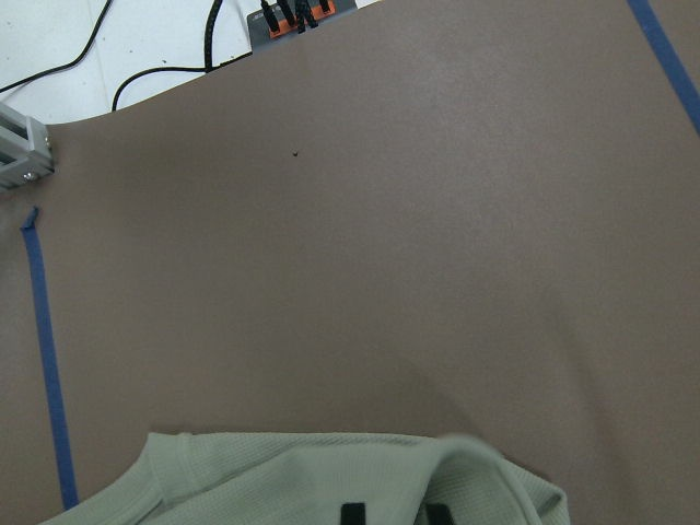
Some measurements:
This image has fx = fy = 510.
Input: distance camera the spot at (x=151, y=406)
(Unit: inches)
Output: 11.6 in
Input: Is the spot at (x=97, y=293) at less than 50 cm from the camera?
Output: yep
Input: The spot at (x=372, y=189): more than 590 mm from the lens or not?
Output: nope
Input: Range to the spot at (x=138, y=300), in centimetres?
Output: 31.2 cm
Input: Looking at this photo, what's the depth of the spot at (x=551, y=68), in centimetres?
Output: 29.4 cm
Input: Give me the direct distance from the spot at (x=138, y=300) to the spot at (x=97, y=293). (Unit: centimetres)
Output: 2.9 cm
